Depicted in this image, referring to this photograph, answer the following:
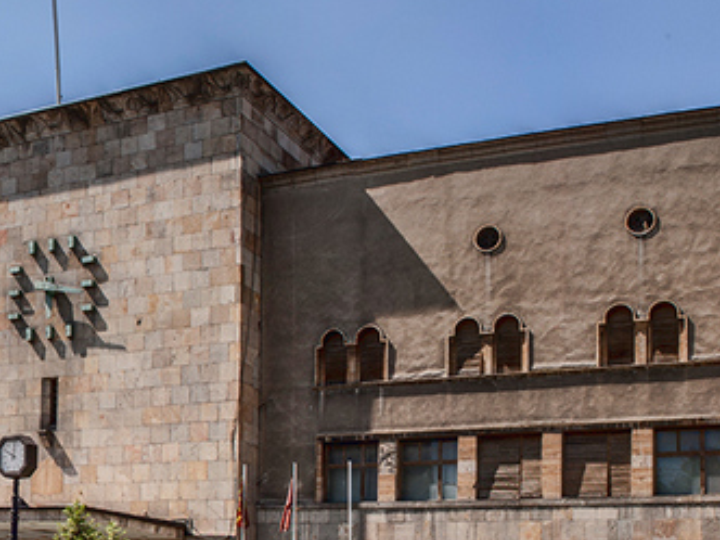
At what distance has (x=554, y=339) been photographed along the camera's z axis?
102 ft

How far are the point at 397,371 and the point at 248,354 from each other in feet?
13.3

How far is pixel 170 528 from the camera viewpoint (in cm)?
3197

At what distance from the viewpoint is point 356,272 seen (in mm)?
33517

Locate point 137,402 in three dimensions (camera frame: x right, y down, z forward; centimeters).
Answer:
(-604, 359, 3384)

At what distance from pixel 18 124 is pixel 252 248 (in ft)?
28.0

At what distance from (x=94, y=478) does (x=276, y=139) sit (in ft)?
35.4

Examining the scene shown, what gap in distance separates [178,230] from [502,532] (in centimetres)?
1180

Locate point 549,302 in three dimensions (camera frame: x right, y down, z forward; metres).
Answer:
(4.60, 0.81, 31.17)

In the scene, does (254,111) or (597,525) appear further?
(254,111)

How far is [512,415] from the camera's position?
3095 centimetres

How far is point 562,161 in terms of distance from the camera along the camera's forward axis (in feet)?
105

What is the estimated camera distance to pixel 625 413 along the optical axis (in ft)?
98.1

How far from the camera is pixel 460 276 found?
32.3 metres

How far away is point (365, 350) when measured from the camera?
1302 inches

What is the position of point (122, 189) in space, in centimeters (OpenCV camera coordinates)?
(-669, -226, 3535)

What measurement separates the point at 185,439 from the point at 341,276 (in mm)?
5983

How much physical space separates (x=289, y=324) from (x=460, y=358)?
4.91 metres

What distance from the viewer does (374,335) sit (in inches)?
1300
